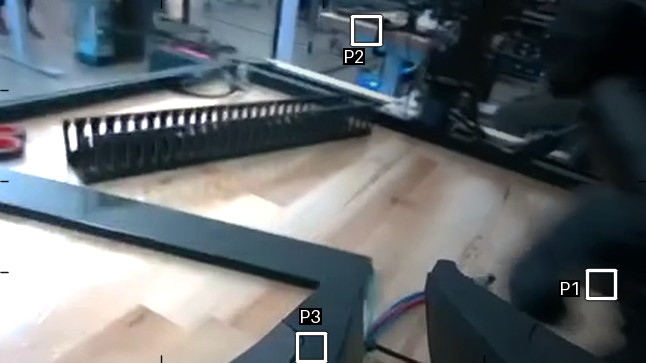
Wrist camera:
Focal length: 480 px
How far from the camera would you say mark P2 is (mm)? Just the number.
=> 2288
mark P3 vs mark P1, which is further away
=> mark P1
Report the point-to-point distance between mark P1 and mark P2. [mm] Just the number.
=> 2273
